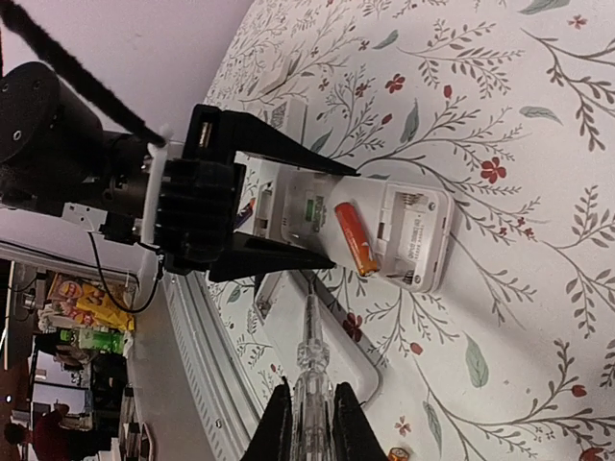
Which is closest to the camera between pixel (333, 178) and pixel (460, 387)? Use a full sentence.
Out of pixel (333, 178) and pixel (460, 387), closest to the camera is pixel (460, 387).
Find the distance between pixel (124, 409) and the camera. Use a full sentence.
Seen from the camera, pixel (124, 409) lies at a depth of 686mm.
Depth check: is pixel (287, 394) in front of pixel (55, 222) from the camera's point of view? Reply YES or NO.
YES
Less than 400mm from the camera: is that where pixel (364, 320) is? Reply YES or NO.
YES
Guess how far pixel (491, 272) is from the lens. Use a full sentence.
Pixel (491, 272) has a depth from the camera of 137mm.
